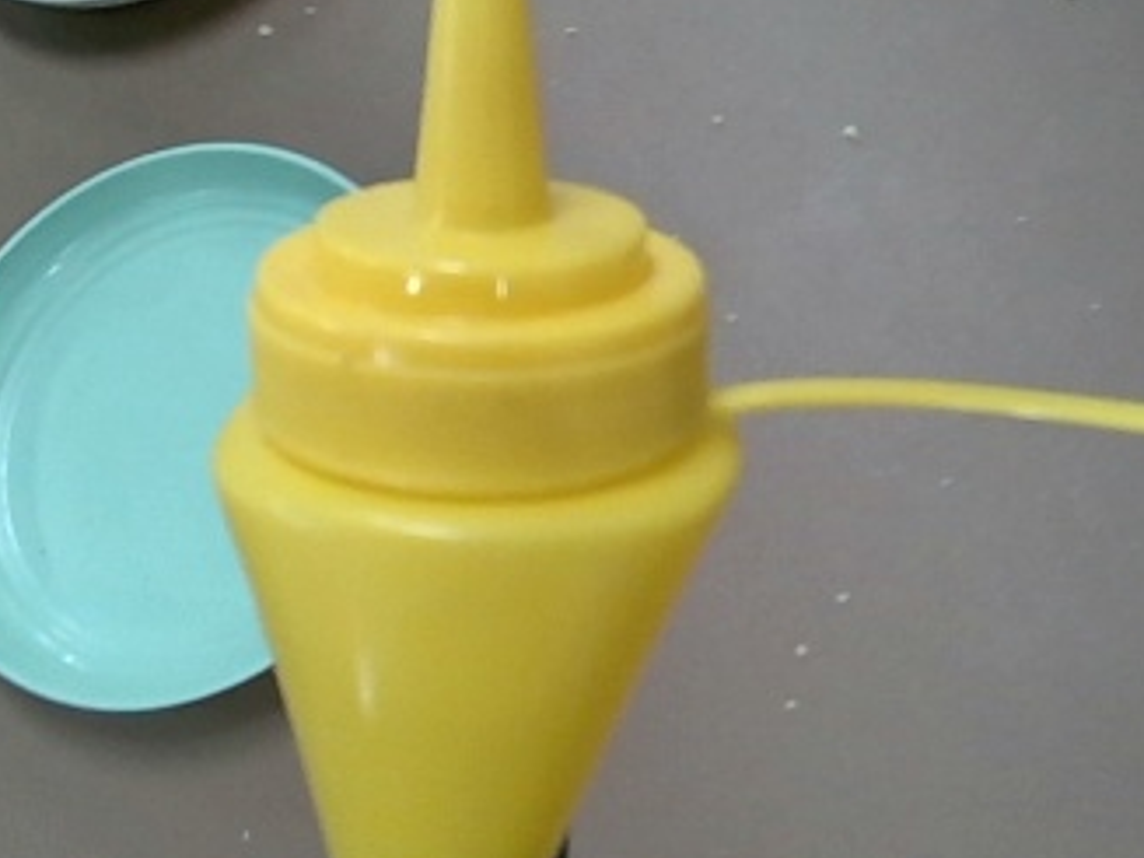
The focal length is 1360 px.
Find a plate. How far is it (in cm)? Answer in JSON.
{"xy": [92, 358], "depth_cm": 49.3}
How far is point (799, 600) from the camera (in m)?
0.41
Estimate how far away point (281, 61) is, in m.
0.53
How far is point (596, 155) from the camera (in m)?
0.48
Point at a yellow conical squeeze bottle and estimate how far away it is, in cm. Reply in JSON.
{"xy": [481, 457], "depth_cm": 9.6}
